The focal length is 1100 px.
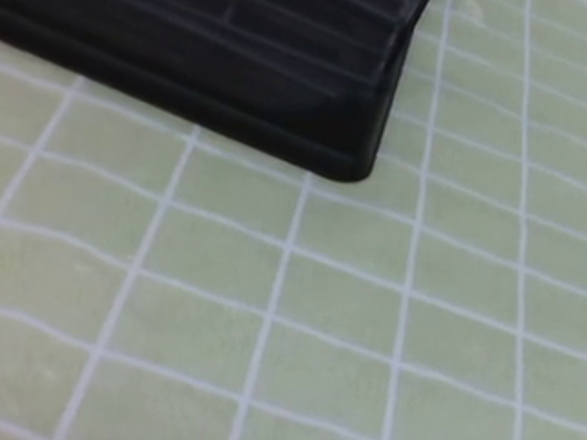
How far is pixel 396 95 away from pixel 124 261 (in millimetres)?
200

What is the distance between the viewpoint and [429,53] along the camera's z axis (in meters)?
0.589

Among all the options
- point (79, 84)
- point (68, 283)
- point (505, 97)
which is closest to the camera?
point (68, 283)

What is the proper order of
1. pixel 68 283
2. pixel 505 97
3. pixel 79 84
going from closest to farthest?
pixel 68 283
pixel 79 84
pixel 505 97

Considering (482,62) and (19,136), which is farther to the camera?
(482,62)

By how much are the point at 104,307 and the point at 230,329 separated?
0.142 ft

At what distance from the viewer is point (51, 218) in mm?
401

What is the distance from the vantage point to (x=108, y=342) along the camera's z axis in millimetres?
367

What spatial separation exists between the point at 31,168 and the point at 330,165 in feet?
0.408

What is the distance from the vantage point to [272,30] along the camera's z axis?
1.585ft

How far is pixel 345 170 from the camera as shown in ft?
1.560

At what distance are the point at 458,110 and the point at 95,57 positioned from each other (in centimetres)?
18.7

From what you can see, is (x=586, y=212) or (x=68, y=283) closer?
(x=68, y=283)

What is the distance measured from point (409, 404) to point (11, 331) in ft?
0.448

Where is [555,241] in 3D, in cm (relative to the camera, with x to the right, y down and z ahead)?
(12.0, 1.0, 49.9)

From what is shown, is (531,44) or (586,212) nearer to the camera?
(586,212)

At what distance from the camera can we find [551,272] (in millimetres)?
480

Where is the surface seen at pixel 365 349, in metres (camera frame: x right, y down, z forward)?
(0.026, 0.048, 0.404)

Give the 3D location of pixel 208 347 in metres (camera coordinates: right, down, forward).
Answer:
(-0.029, 0.044, 0.379)

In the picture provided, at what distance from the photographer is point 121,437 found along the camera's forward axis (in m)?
0.340

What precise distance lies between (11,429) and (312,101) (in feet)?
0.640

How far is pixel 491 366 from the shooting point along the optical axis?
42.1 cm

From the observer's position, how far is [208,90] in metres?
0.465
